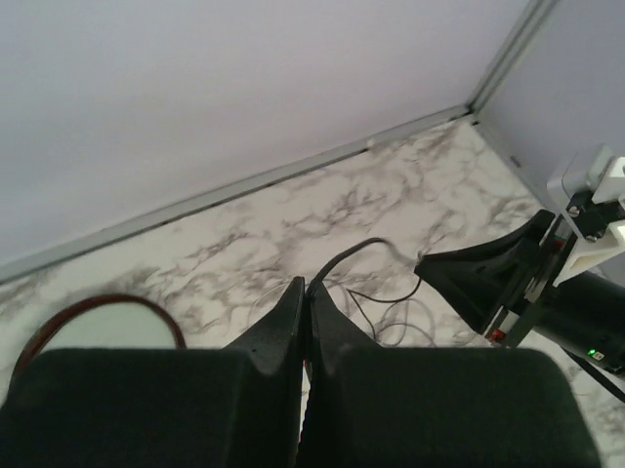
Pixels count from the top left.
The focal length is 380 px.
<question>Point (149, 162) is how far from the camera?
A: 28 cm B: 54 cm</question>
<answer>B</answer>
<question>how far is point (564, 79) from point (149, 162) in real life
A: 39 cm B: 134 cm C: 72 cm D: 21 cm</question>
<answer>C</answer>
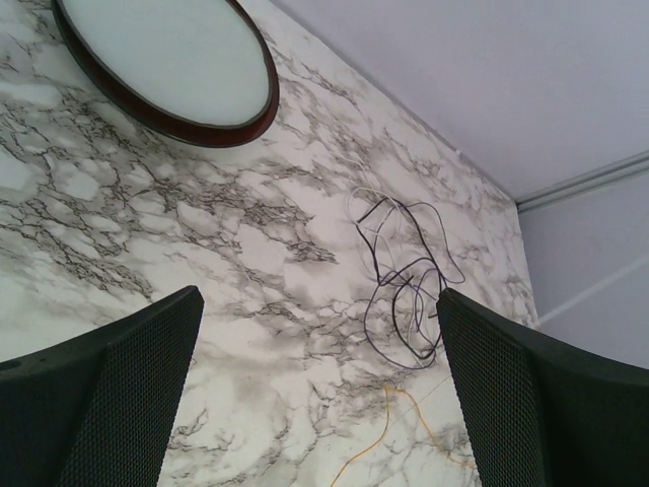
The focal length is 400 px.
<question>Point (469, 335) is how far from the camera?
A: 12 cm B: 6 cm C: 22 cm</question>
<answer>A</answer>
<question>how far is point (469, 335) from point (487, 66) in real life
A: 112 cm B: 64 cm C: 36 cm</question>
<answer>B</answer>
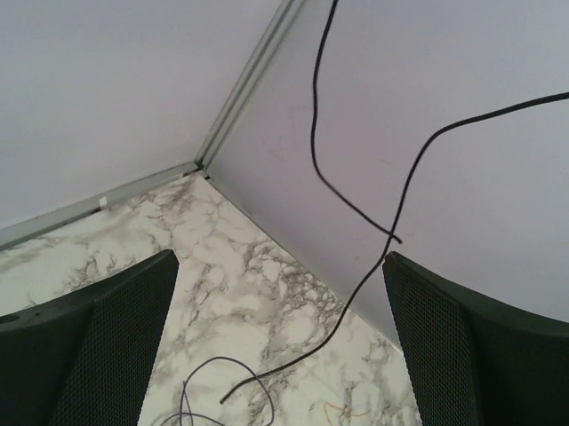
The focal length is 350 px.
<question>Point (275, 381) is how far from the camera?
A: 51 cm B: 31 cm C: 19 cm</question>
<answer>A</answer>
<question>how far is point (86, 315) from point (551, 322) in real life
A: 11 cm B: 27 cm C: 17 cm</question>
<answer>A</answer>
